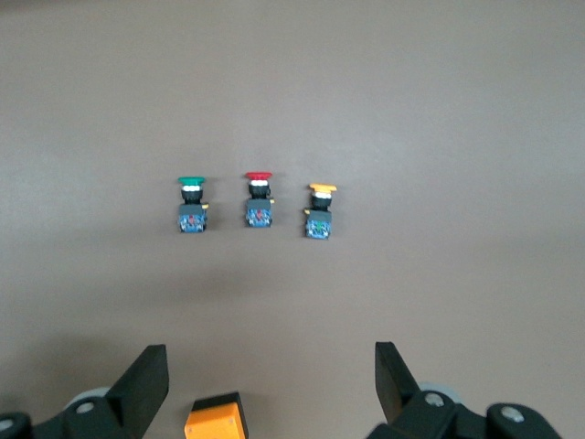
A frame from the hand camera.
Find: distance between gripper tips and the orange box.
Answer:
0.405 m
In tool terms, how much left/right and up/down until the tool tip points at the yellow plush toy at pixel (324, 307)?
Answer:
I don't see any yellow plush toy in this image.
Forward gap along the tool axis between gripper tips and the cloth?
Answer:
I can't find the cloth in this picture.
